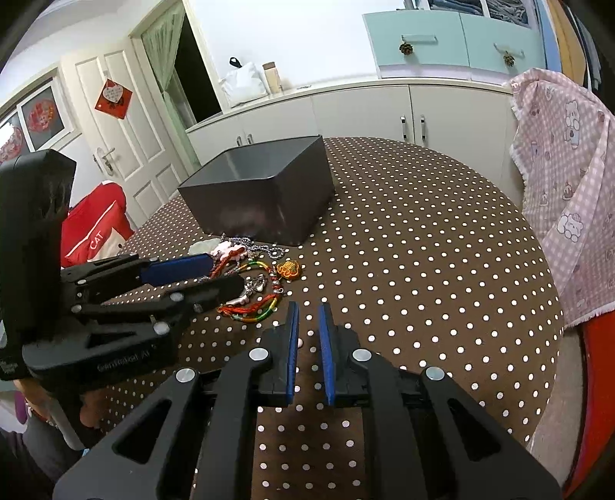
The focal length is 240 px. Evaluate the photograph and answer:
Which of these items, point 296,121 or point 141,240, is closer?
point 141,240

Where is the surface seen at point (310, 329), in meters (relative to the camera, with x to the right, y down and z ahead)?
(0.002, 0.048, 0.143)

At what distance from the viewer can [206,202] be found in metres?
0.22

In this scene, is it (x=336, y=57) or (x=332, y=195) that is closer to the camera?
(x=332, y=195)

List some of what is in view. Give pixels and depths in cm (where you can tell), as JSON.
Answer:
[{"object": "box", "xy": [265, 192], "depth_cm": 17.3}, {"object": "bracelet", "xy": [254, 308]}]

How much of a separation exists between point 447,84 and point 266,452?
36.61 inches

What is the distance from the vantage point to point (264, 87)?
3.787 ft

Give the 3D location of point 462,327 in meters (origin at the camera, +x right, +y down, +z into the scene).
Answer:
(0.090, 0.044, 0.111)

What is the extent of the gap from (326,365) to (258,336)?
85mm

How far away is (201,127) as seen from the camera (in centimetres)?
102.1

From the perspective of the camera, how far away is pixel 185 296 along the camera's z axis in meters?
0.11

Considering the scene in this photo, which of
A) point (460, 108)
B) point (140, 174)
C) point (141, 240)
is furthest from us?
point (140, 174)

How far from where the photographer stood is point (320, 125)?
2.749ft

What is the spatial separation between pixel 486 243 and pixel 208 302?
195 millimetres

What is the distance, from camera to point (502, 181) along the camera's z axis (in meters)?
0.66

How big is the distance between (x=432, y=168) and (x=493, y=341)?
21.3 cm

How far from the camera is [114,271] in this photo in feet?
0.40

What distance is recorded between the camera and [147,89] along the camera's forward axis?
1390 mm
